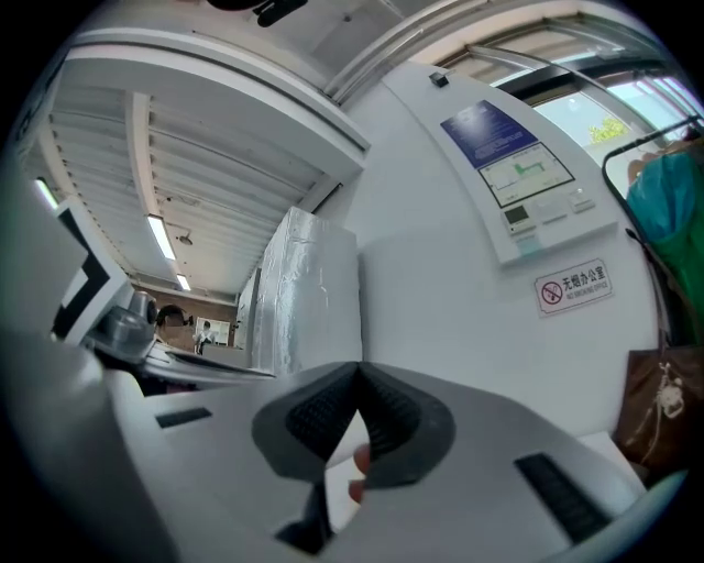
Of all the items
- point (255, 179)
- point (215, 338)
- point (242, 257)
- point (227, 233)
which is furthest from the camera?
point (215, 338)

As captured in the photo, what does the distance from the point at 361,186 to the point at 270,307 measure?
40.41 inches

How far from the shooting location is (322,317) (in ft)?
1.91

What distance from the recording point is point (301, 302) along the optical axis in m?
0.55

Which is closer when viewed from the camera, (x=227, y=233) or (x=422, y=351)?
(x=422, y=351)

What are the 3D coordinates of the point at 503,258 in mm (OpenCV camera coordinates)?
(440, -64, 395)

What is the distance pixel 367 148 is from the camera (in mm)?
1206

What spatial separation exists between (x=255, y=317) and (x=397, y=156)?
49.35 inches

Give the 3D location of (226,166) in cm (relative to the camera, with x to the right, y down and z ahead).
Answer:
(-123.6, -109.5, 117.1)

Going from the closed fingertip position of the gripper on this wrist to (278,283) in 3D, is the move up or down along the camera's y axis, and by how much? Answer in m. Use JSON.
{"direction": "up", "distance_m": 0.044}

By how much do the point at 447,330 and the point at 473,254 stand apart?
0.905ft

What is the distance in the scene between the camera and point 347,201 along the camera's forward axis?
120.8cm

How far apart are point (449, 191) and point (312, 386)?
2.643 feet

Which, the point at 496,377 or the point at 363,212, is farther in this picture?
the point at 363,212

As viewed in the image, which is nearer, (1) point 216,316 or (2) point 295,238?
(2) point 295,238

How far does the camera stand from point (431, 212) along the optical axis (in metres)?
0.65

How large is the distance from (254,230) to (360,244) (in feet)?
6.42

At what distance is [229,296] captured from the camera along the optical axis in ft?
15.04

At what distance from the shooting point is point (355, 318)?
2.255 ft

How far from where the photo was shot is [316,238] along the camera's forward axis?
671mm

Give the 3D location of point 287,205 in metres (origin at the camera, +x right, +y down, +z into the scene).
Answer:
(-0.791, -0.889, 1.784)

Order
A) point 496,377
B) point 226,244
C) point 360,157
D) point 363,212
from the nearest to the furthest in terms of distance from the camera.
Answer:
point 496,377
point 363,212
point 360,157
point 226,244

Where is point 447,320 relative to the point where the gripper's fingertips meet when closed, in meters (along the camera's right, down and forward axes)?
(0.321, 0.084, 0.410)

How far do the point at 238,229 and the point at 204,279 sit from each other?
2925mm

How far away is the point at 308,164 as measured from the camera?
133.8 cm

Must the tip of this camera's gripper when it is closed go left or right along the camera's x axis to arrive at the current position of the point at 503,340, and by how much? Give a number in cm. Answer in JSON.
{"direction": "right", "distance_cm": 43.9}

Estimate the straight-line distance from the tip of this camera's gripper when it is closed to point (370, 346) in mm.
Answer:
672
